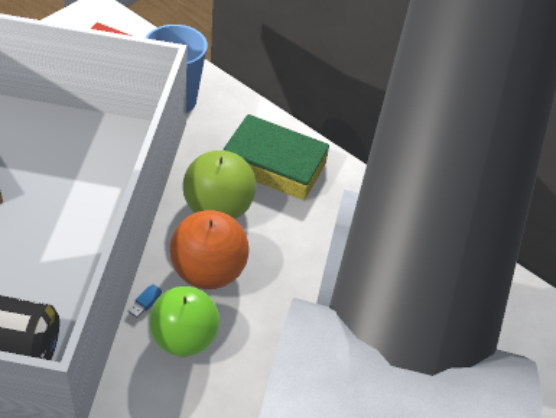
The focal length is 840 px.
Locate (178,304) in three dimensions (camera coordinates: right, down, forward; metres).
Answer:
(-0.090, 0.086, 0.759)

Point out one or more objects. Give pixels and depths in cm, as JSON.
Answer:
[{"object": "USB stick", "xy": [145, 301], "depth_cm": 81.6}, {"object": "sponge", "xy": [279, 155], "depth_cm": 92.8}]

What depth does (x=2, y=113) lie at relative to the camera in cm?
97.1

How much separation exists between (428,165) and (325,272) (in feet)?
0.89

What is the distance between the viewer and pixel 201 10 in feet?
8.13

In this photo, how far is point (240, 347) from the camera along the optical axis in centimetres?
80.5

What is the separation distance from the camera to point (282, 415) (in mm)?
349

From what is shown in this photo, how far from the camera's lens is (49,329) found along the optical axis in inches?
29.31

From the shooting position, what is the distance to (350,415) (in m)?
0.35

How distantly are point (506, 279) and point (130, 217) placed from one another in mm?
457

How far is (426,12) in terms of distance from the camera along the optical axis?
1.303 ft

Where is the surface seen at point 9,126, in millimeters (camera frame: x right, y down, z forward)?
(-308, -95, 959)

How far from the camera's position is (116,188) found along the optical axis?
913mm
